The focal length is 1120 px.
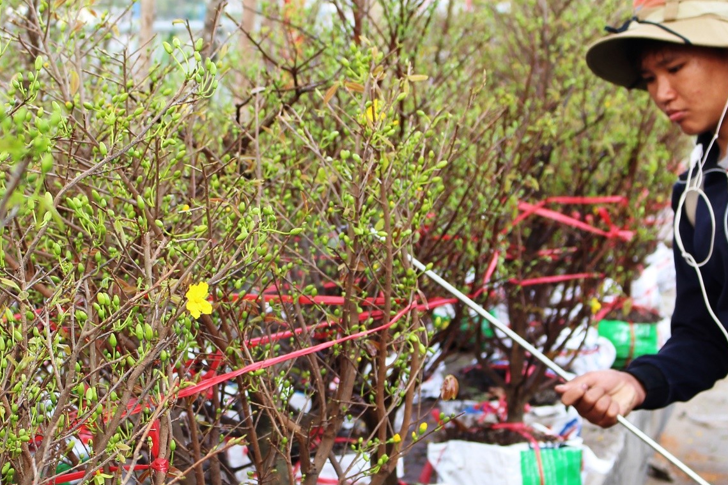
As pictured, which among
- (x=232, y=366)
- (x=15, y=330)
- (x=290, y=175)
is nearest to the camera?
(x=15, y=330)

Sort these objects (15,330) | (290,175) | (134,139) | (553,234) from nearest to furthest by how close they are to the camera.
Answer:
(15,330)
(134,139)
(290,175)
(553,234)

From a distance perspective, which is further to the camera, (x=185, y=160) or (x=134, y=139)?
(x=185, y=160)

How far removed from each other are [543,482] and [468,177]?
1019mm

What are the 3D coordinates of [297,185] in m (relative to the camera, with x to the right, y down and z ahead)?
(-0.14, -0.12, 2.40)

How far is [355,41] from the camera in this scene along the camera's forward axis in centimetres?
337

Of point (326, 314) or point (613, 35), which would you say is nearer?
point (326, 314)

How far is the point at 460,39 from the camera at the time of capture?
4440 mm

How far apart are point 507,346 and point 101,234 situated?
9.31ft

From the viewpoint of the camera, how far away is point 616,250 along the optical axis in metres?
5.09

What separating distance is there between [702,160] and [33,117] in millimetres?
1797

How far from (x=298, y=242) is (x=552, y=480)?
1519 millimetres

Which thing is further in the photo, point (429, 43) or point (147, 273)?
point (429, 43)

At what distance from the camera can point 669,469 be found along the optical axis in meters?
6.02

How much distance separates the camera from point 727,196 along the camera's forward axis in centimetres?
274

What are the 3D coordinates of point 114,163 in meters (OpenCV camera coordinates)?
(-0.42, -0.13, 1.86)

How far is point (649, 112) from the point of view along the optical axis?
17.6 ft

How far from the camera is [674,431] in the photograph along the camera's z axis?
6.67 meters

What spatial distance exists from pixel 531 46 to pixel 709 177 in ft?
6.89

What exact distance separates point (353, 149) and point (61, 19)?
69 centimetres

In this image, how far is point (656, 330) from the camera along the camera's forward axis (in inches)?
226

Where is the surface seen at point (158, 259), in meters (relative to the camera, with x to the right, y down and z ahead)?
(-0.34, 0.03, 1.85)

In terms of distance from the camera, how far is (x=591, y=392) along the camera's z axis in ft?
8.87
